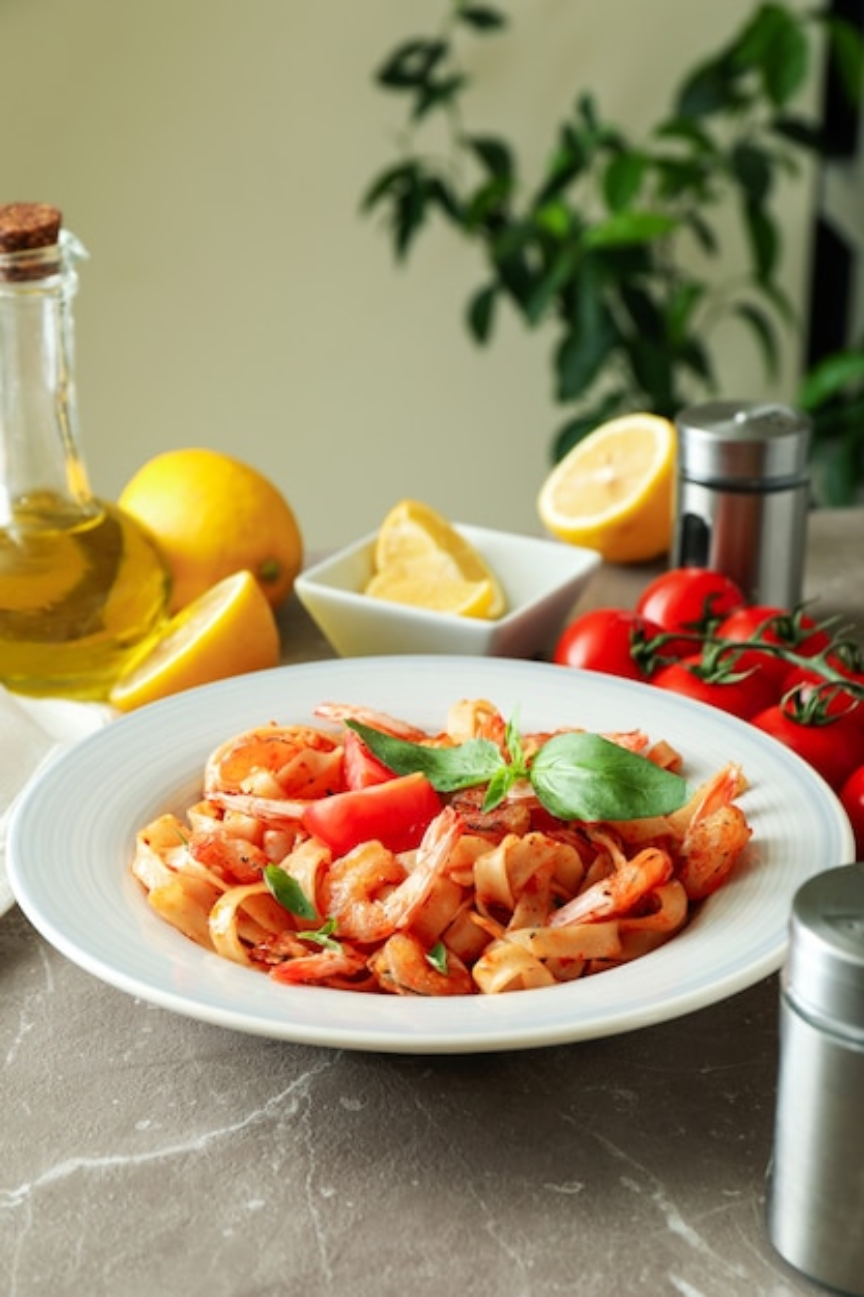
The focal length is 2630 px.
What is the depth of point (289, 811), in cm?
84.3
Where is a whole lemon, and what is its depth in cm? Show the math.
Location: (214, 523)
Edge pixels: (135, 473), (297, 572)
Apparent span = √((297 - 135)² + (572 - 473)²) = 190 px
True span ≈ 7.7 cm
Distance from the camera = focal length × true span / apparent span = 2630 × 7.7 / 190 = 106.6 cm
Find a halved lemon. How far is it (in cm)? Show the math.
Location: (206, 643)
Edge pixels: (110, 701), (268, 603)
Apparent span = √((268 - 110)² + (701 - 603)²) = 186 px
True span ≈ 7.1 cm
Distance from the camera = focal length × true span / apparent span = 2630 × 7.1 / 186 = 100.4 cm
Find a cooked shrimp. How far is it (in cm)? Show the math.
Location: (386, 883)
Edge pixels: (334, 918), (461, 829)
Apparent span = √((461 - 334)² + (918 - 829)²) = 155 px
True span ≈ 4.7 cm
Distance from the camera = focal length × true span / apparent span = 2630 × 4.7 / 155 = 79.7 cm
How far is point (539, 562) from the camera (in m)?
1.07
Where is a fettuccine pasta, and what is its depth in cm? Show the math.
Location: (423, 862)
Edge pixels: (137, 854), (726, 875)
Apparent span = √((726 - 137)² + (875 - 854)²) = 589 px
True span ≈ 18.2 cm
Distance from the camera = focal length × true span / apparent span = 2630 × 18.2 / 589 = 81.3 cm
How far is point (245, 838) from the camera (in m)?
0.84
